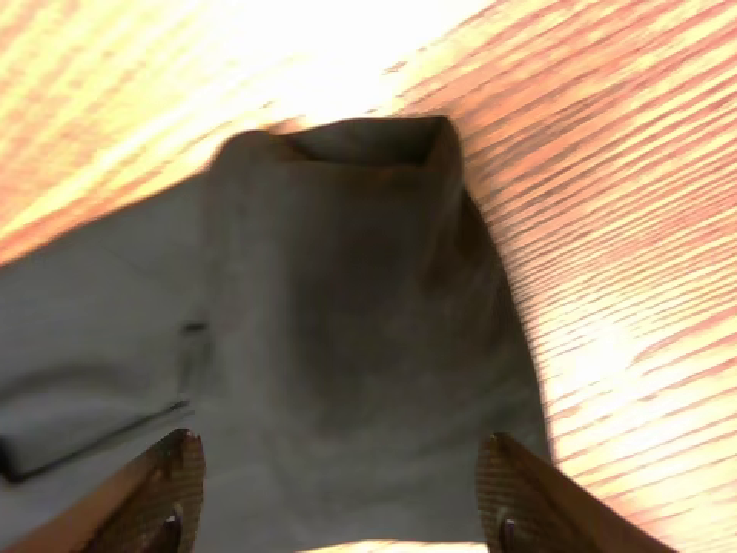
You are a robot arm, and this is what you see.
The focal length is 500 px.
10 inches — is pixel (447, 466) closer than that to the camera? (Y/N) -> Y.
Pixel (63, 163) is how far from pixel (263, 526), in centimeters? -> 18.4
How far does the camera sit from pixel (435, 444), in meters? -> 0.209
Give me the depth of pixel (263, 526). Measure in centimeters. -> 23.6
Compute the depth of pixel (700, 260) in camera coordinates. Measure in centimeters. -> 17.7
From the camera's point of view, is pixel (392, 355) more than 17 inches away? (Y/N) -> N.
